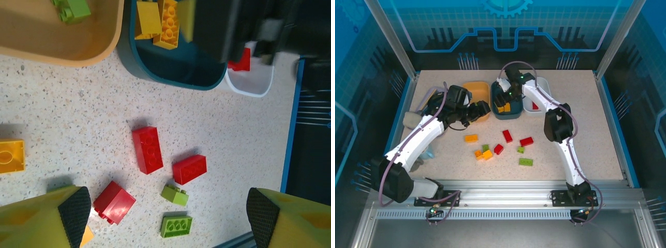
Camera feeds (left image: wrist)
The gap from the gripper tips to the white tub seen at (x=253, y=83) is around 0.39 meters.
